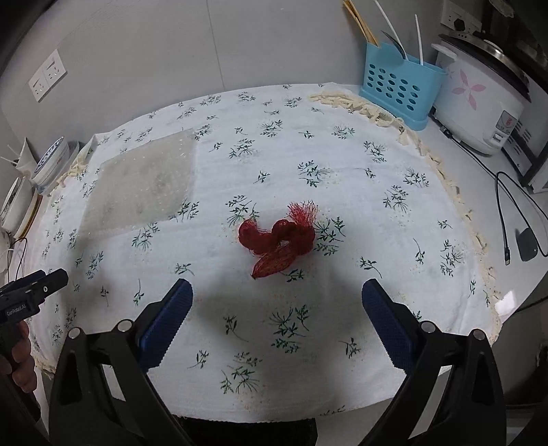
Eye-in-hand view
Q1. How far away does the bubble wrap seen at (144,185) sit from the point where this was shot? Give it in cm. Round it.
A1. 27cm

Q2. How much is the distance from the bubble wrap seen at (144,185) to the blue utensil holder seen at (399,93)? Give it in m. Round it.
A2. 0.47m

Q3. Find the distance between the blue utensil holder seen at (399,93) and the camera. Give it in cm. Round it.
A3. 29cm

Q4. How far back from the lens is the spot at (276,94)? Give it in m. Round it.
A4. 0.38m

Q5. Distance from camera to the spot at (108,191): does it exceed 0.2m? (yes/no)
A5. Yes

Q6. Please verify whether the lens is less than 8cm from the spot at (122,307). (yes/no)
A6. No

